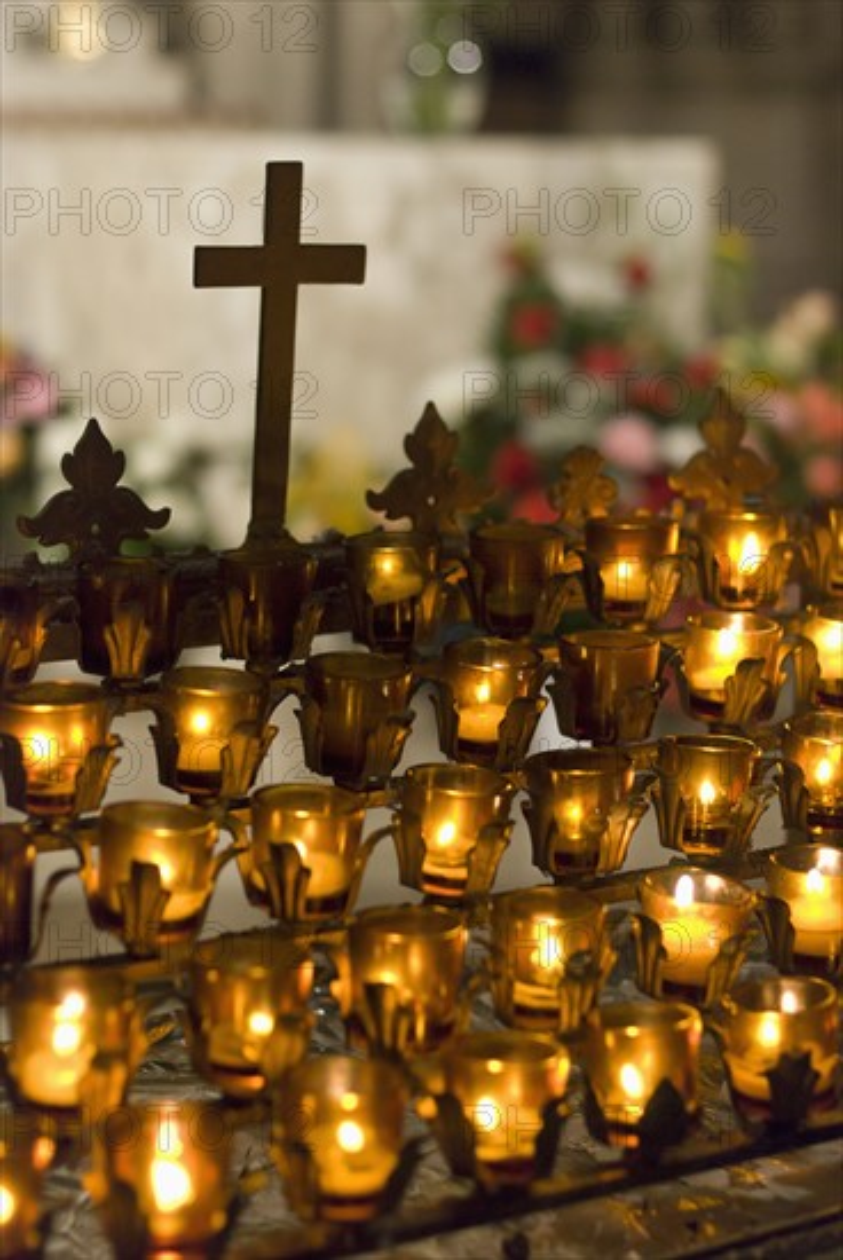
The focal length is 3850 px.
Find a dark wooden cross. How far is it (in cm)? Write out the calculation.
Location: (276, 324)
Endpoints: (266, 539), (285, 163)
Span in the image = √((285 - 266)² + (539 - 163)²) = 376 px
Real span ≈ 19.4 cm
Depth = focal length · real span / span in the image = 3850 · 19.4 / 376 = 198.6 cm
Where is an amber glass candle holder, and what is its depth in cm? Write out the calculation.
Location: (340, 1137)
Endpoints: (328, 1219), (349, 1059)
Span in the image = √((349 - 328)² + (1219 - 1059)²) = 161 px
Real span ≈ 6.6 cm
Depth = focal length · real span / span in the image = 3850 · 6.6 / 161 = 157.8 cm
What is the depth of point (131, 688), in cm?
183.2
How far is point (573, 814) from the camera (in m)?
1.798
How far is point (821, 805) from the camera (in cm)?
188.3
